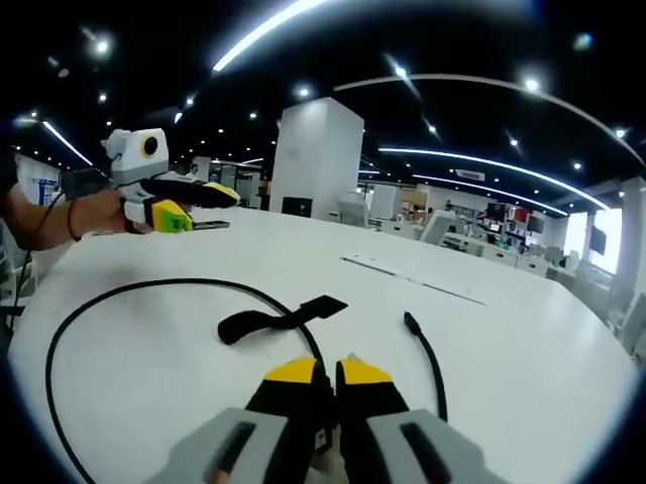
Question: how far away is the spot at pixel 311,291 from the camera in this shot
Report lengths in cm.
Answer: roughly 25.9 centimetres

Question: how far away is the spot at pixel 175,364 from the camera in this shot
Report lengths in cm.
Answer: roughly 10.5 centimetres

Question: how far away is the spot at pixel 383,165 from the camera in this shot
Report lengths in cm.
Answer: roughly 526.3 centimetres

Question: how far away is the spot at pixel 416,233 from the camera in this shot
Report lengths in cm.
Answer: roughly 212.0 centimetres

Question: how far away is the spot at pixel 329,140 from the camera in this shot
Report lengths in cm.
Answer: roughly 276.0 centimetres

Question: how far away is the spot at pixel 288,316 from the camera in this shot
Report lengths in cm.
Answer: roughly 19.0 centimetres

